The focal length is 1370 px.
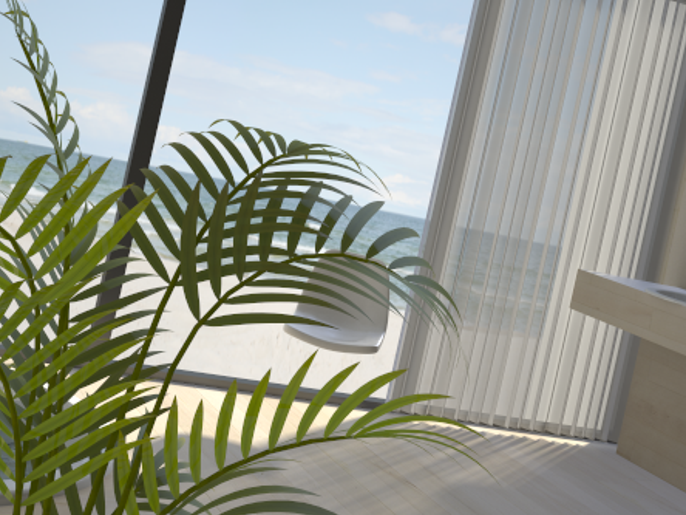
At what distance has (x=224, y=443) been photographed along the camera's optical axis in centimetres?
170

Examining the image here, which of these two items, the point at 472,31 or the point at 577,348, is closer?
the point at 472,31

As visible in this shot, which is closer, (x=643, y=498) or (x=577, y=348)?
(x=643, y=498)

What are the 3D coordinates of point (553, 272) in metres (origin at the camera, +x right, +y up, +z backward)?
(0.92, -0.06, -6.05)

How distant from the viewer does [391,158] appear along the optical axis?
16.2 metres

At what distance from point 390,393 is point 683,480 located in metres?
1.25

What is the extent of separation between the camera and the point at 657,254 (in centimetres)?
624

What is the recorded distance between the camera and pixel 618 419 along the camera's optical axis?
6328 millimetres

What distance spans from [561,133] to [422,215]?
33.8 ft

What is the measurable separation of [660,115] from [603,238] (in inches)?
24.0

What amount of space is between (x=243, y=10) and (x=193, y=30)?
0.62 metres

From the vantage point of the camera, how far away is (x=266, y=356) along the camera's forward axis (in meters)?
16.3

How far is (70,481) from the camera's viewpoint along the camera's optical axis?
160 centimetres

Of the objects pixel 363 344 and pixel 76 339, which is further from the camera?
pixel 363 344

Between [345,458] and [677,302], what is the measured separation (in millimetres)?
1423

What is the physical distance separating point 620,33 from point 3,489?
15.8ft

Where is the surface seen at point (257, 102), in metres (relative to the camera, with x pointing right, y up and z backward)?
(-1.00, 1.80, -15.88)

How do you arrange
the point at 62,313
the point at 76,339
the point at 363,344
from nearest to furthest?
1. the point at 62,313
2. the point at 76,339
3. the point at 363,344

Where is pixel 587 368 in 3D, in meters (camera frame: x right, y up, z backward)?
(1.08, -0.48, -6.19)

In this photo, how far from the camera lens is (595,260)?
20.1 feet

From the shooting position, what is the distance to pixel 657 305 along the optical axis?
18.0ft

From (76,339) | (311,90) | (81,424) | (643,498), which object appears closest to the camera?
(81,424)

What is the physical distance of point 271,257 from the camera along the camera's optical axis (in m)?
16.2
